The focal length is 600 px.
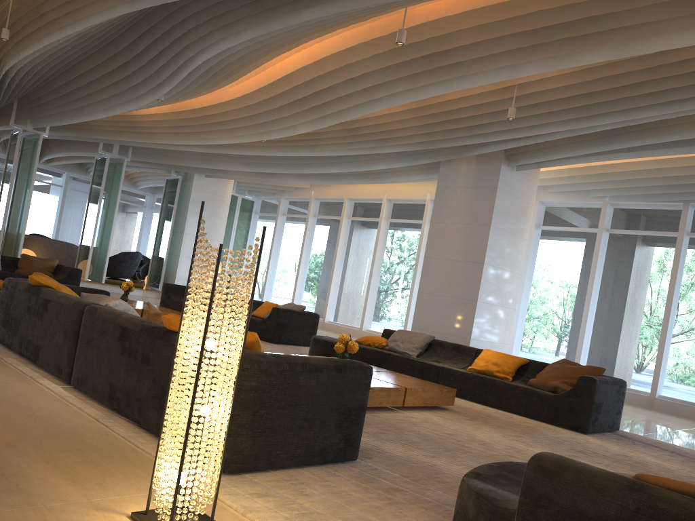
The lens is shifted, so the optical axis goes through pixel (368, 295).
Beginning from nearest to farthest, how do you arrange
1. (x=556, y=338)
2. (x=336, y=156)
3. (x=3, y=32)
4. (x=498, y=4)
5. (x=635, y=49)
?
(x=635, y=49), (x=498, y=4), (x=3, y=32), (x=556, y=338), (x=336, y=156)

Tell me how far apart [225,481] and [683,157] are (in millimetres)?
9018

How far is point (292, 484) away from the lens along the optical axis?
2.87 meters

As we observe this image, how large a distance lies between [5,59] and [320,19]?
6274 mm

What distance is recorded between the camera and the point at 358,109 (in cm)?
862

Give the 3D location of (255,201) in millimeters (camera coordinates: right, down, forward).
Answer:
(-3449, -2857, 18401)

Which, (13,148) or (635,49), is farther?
(13,148)

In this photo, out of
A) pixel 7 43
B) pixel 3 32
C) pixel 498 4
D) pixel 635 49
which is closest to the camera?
pixel 635 49

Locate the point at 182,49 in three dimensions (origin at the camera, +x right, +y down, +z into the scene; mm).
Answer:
(-2480, -3271, 8019)

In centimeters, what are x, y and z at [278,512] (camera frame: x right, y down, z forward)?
(-37, 90, 249)

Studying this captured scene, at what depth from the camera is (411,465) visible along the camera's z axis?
3.62 meters

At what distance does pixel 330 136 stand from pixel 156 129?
4239mm

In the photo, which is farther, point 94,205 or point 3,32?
point 94,205

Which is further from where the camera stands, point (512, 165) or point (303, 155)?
point (303, 155)

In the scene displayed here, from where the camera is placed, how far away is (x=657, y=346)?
1031 cm

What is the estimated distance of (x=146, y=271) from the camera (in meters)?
20.0

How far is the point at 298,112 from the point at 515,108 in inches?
151

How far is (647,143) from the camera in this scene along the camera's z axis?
7.56 metres

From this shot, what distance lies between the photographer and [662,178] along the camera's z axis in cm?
988

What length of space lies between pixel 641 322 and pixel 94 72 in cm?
1040

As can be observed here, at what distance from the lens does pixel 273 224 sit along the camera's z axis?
18061mm

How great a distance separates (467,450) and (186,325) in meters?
2.68

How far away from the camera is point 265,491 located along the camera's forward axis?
271 cm
